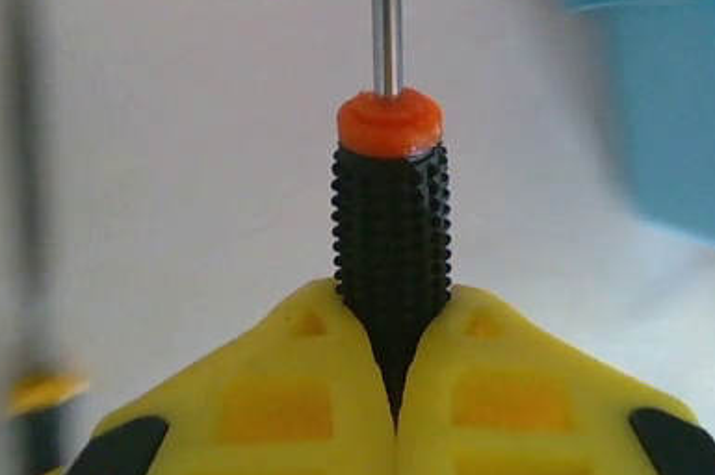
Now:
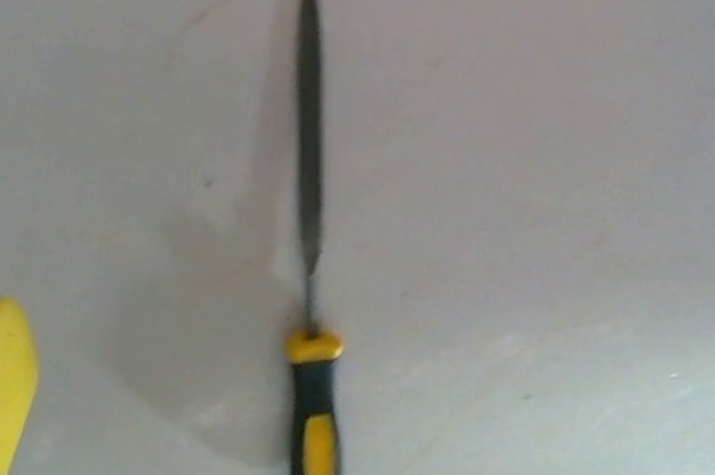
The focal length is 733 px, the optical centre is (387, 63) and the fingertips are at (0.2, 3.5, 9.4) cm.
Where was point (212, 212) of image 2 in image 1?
out of view
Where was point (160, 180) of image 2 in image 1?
out of view
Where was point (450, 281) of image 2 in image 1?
[201, 298]
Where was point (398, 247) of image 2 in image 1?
[139, 267]
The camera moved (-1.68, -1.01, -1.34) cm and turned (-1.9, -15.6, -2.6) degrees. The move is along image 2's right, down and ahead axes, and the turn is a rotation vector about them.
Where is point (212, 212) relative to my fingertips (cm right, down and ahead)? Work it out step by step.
Match in image 1: out of view, so can't triangulate
Depth ≈ 21.3 cm
Right of the camera = (x - centre x) × depth / focal length = (212 - 387) × 21.3 / 733 = -5.1 cm
Down from the camera = (y - centre y) × depth / focal length = (212 - 63) × 21.3 / 733 = 4.3 cm
Offset = (right, down, depth) - fingertips = (-5.1, 4.3, 21.3) - (0.2, 3.5, 9.4) = (-5.3, 0.8, 11.9) cm
If I closed now, would that point be between the fingertips? no
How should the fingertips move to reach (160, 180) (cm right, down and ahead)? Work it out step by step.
Match in image 1: out of view, so can't triangulate
Depth ≈ 20.8 cm
Right of the camera = (x - centre x) × depth / focal length = (160 - 387) × 20.8 / 733 = -6.4 cm
Down from the camera = (y - centre y) × depth / focal length = (180 - 63) × 20.8 / 733 = 3.3 cm
Offset = (right, down, depth) - fingertips = (-6.4, 3.3, 20.8) - (0.2, 3.5, 9.4) = (-6.6, -0.2, 11.4) cm
If I closed now, would that point be between the fingertips? no
